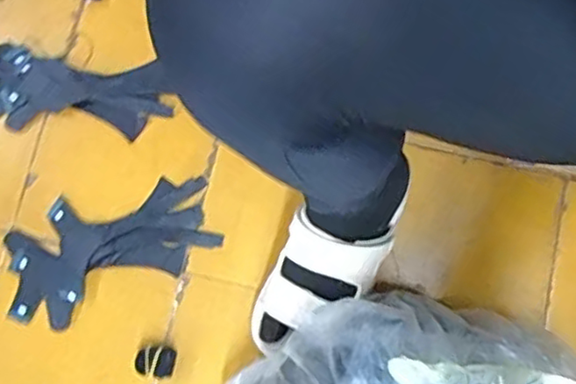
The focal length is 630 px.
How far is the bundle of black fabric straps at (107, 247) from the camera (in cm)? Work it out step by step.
Edge pixels: (11, 271), (207, 181)
True span ≈ 24.4 cm
Span in the image = √((207 − 11)² + (271 − 181)²) = 216 px
Depth = focal length × true span ÷ span in the image = 630 × 24.4 ÷ 216 = 71.2 cm
